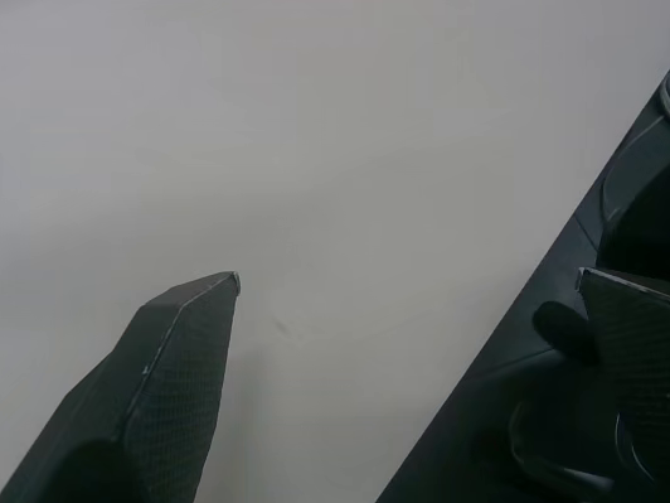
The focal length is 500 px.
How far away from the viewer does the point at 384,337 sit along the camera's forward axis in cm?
12.6

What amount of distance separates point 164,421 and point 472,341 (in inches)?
3.37

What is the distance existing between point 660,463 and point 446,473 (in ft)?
0.187

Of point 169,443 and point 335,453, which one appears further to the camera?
point 335,453

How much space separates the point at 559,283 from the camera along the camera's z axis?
0.453ft

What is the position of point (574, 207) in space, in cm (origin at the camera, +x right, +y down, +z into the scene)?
(7.3, -1.3, 14.9)

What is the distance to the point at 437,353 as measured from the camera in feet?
0.413

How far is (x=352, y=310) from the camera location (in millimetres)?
129

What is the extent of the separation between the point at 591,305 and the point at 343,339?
5.8 cm

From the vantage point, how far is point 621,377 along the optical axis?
0.269 ft

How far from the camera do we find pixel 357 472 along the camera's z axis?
11.3 centimetres

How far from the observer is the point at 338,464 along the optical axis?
0.113 metres

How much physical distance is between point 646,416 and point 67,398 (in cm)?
8.2

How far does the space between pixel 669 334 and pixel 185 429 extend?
2.78 inches

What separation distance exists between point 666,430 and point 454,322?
0.063m

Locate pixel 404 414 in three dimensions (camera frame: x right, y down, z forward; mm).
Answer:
(17, 39, 120)

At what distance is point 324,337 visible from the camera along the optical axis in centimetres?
12.6

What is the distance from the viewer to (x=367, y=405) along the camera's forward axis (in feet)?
0.390

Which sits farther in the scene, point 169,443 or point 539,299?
point 539,299

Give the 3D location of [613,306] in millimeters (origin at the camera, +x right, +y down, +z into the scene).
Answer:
(50, 10, 86)

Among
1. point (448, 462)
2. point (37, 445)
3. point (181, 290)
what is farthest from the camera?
point (448, 462)

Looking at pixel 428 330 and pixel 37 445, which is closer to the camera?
pixel 37 445

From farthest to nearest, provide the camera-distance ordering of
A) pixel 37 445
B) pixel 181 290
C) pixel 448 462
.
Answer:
pixel 448 462 > pixel 181 290 > pixel 37 445
